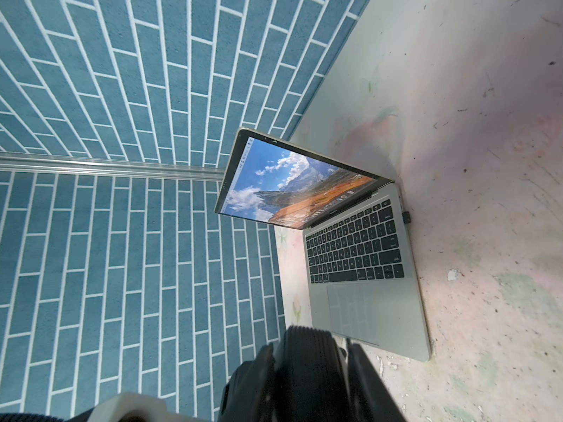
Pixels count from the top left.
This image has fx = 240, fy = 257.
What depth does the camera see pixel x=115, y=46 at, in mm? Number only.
452
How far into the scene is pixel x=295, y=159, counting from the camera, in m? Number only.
0.286
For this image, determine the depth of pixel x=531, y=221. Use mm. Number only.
179
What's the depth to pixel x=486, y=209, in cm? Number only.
21.1
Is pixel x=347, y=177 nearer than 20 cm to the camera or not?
nope
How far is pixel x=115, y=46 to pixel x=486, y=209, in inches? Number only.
23.6
